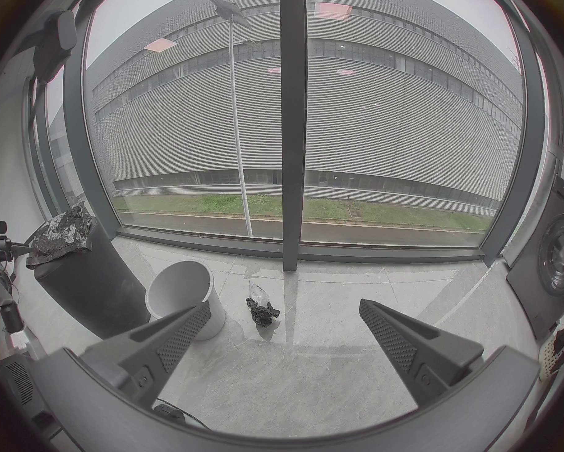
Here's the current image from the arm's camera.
Q: How far is pixel (333, 366) from where the picture was taken in inches? Answer in JSON.
A: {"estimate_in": 15.9}
Q: Quick one: pixel (385, 208) or pixel (371, 342), which is farther out from the camera? Answer in JSON.
A: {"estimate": "pixel (385, 208)"}
Q: Find the depth of pixel (406, 109). I need it in inches. Answer in JSON.
A: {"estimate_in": 16.0}
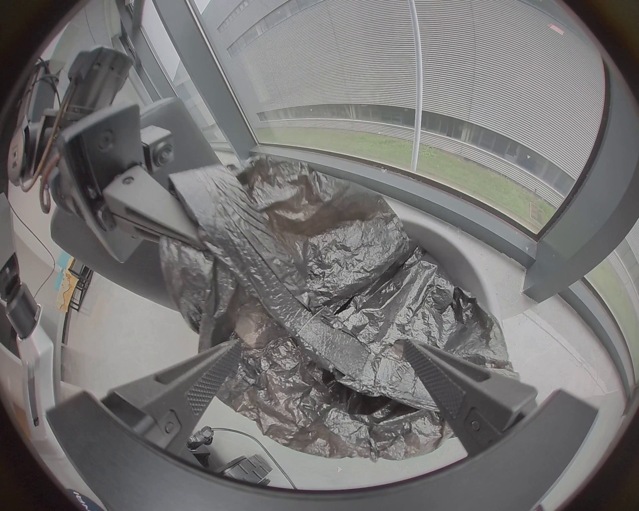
Q: How far is pixel (433, 113) from where the picture was taken in inches? Answer in JSON.
A: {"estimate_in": 11.2}
Q: Quick one: pixel (436, 204) or pixel (174, 146), which is farther out from the camera? Answer in JSON.
A: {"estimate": "pixel (436, 204)"}
Q: Find the depth of pixel (464, 206). I need it in inches. Answer in JSON.
A: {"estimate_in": 14.1}
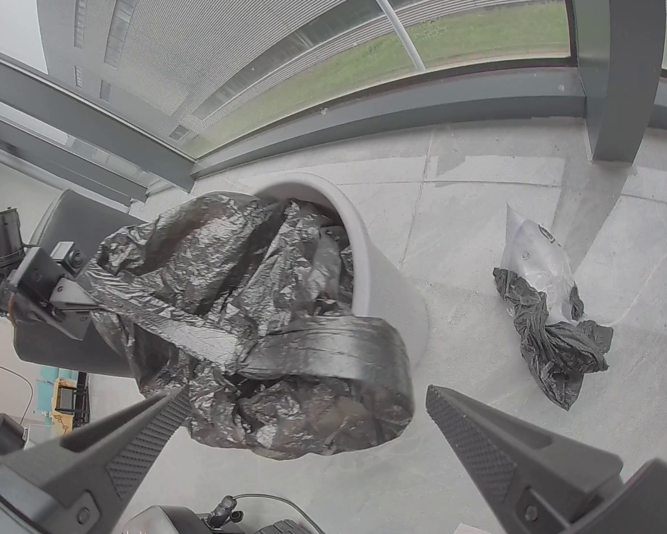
Q: How far is pixel (361, 264) from where the picture was taken in inches? Answer in JSON.
A: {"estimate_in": 5.5}
Q: Quick one: pixel (187, 189) or pixel (367, 143), which is farther out from the camera? Answer in JSON.
A: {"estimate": "pixel (187, 189)"}
Q: Find the depth of pixel (519, 173). I need it in inches. Answer in JSON.
A: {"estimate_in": 11.8}
